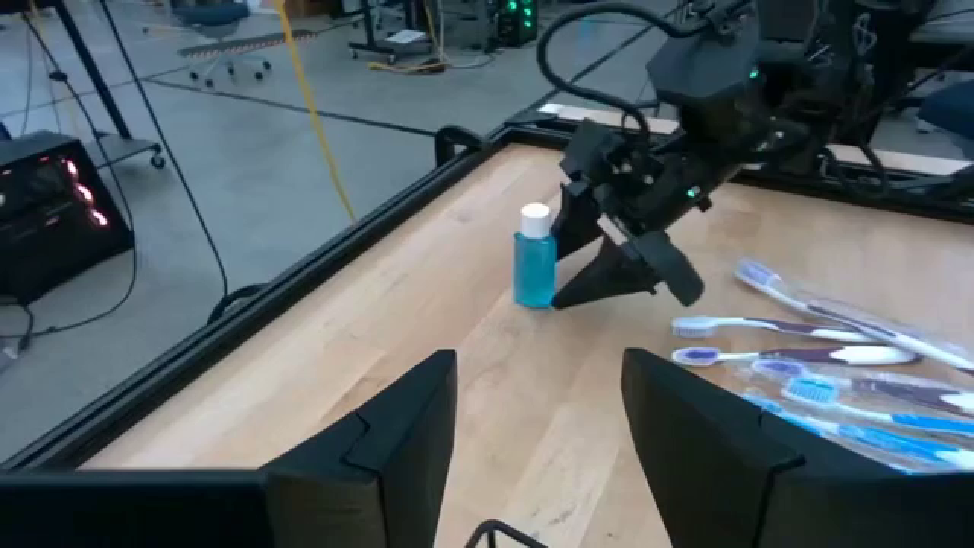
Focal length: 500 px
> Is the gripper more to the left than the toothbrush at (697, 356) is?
yes
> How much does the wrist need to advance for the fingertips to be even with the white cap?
27.5 centimeters
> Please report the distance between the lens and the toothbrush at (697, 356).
35.4 centimeters
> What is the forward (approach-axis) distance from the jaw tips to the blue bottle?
27.6 centimeters
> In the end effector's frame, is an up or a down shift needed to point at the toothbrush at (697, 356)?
down
